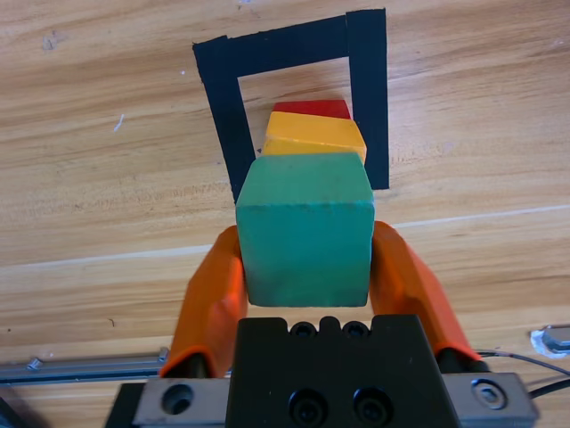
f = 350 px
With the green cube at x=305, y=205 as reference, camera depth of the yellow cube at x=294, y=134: farther.
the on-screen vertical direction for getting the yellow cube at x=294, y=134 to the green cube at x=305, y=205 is down
